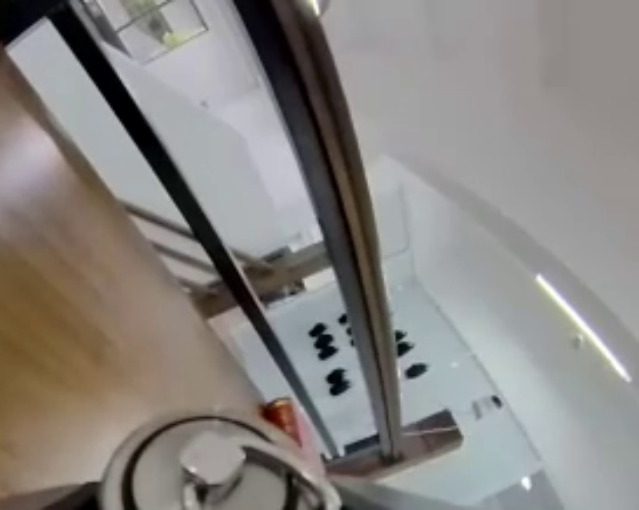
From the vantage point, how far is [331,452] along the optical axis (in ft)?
3.50

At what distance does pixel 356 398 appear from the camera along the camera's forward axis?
344.6 cm

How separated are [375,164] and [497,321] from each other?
6.603 feet

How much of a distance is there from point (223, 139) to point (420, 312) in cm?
300.1

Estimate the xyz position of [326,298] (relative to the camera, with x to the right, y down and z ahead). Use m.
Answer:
(0.091, 0.496, 4.169)

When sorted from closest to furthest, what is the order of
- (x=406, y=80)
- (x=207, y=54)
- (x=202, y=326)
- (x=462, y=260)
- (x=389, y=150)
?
(x=202, y=326) < (x=389, y=150) < (x=406, y=80) < (x=462, y=260) < (x=207, y=54)

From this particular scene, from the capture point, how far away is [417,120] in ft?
9.99

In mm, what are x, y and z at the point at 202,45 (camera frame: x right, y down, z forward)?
(-1533, -3206, 4828)

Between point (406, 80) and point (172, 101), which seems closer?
point (172, 101)

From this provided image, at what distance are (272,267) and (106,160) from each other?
1211 millimetres

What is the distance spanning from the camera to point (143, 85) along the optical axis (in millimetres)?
1526

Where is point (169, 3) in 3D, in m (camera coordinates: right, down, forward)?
(-1.866, -3.776, 4.399)

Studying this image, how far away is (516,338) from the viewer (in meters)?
3.52

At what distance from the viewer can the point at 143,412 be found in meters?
0.20

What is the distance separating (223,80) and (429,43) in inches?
121.23

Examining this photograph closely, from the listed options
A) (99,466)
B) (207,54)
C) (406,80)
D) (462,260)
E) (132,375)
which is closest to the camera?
(99,466)

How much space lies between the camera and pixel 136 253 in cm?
31.3

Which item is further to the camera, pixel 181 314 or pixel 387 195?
pixel 387 195

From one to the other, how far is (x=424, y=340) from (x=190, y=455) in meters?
3.99

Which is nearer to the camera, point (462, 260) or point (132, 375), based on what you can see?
point (132, 375)

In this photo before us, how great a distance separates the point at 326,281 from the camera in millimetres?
4242

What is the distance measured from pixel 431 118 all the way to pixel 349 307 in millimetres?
2776

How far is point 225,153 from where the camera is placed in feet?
6.27
